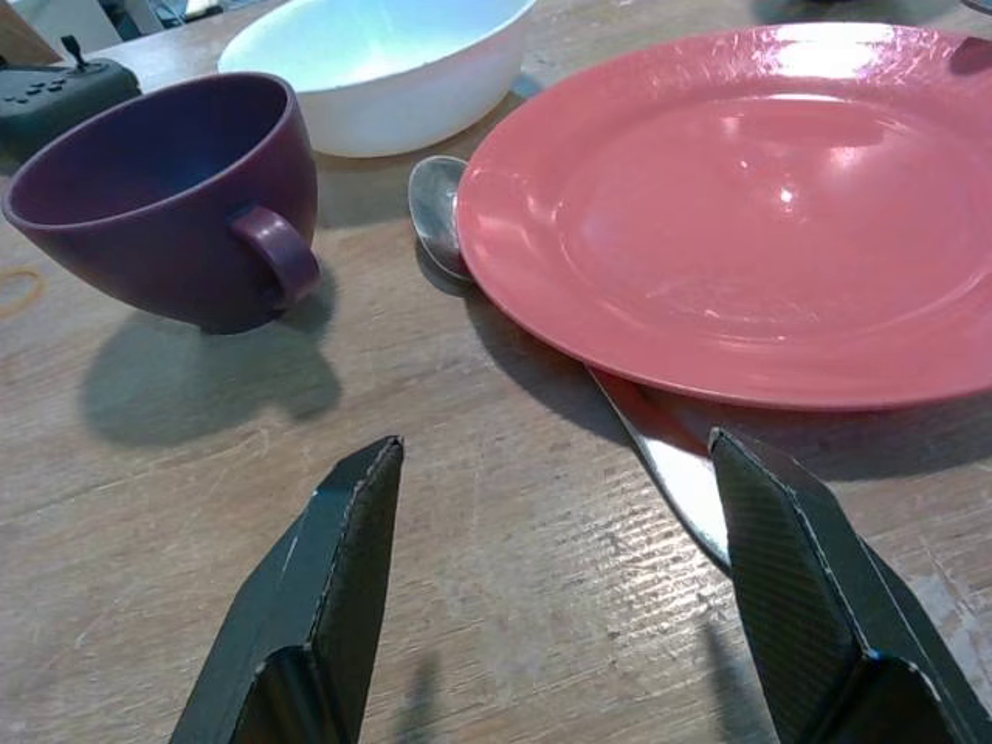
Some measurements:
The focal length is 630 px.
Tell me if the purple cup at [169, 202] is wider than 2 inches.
Yes.
